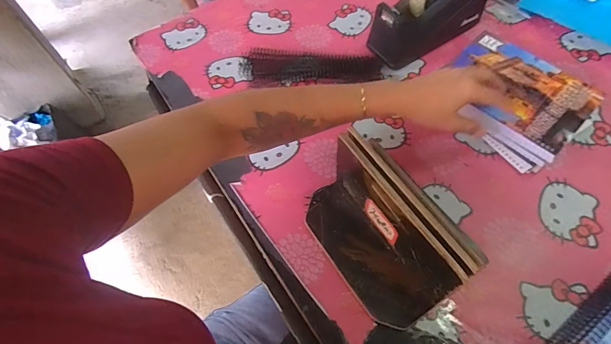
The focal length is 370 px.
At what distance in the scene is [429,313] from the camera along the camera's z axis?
43.1 centimetres

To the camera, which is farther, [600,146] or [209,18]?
[209,18]

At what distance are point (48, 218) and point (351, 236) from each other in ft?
1.092

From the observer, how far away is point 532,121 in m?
0.504

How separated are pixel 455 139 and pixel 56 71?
1.507 meters

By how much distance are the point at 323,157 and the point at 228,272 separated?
3.296 feet

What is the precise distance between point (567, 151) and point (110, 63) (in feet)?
7.732

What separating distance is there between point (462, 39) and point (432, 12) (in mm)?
110

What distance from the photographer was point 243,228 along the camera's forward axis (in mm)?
533

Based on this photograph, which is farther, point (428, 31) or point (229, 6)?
point (229, 6)

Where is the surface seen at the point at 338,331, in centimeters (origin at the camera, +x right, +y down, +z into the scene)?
(3.8, 18.2, 43.1)

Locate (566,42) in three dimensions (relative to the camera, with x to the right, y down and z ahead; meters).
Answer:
(0.455, -0.226, 0.635)

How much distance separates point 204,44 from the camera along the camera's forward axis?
68.9 centimetres

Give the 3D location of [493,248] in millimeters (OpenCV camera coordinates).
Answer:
(235, 96, 463)

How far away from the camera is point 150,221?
1499 millimetres

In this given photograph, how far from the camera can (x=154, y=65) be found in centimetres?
67.3

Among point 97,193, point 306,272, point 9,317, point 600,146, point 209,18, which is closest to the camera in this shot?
point 9,317

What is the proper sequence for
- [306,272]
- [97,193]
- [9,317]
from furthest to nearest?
[306,272] → [97,193] → [9,317]

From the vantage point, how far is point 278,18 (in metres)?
0.713

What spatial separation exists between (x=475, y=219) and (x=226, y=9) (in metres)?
0.585

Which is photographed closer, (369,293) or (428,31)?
(369,293)

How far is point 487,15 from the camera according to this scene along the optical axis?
0.671 m

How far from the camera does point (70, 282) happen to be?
22.6 centimetres
